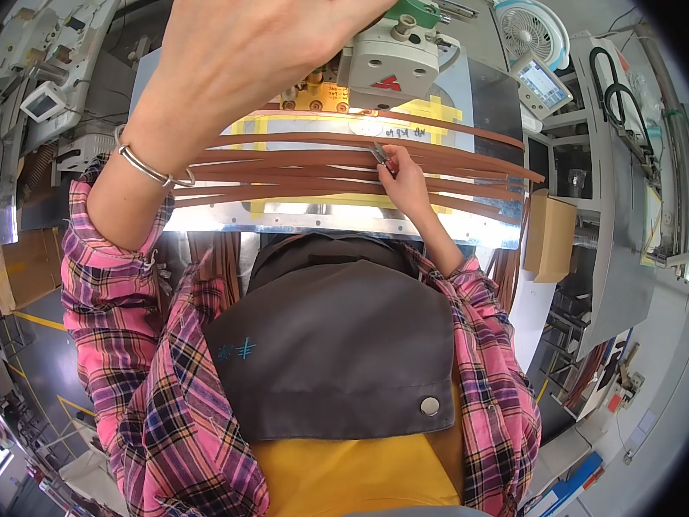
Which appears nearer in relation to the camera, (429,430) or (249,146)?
(429,430)

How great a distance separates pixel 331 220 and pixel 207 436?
16.24 inches

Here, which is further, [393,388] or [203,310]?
[203,310]

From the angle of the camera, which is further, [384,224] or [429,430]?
[384,224]

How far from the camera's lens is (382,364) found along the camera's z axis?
194 millimetres

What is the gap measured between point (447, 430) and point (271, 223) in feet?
1.407

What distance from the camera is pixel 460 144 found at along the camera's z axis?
1.590 ft

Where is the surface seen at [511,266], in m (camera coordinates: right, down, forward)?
(0.700, 0.029, 0.947)

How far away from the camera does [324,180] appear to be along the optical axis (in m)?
0.459

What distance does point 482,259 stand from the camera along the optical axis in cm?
93.9

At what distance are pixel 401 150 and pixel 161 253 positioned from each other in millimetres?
723

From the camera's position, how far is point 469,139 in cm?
48.6

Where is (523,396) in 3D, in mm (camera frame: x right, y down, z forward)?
(186, 137, 196)

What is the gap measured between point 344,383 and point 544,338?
97.24 inches

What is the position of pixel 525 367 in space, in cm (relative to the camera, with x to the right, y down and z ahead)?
(102.1, 58.6, 111.9)

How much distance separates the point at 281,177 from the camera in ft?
1.483

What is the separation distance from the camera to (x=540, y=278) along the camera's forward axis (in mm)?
913

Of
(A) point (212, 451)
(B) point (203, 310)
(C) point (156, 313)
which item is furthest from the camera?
(B) point (203, 310)

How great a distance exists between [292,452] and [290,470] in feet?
0.048

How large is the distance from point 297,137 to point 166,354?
42.6cm

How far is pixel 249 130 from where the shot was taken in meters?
0.431

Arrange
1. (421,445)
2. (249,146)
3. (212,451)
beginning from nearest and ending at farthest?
(212,451), (421,445), (249,146)

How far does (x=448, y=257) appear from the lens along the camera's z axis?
38.3 centimetres
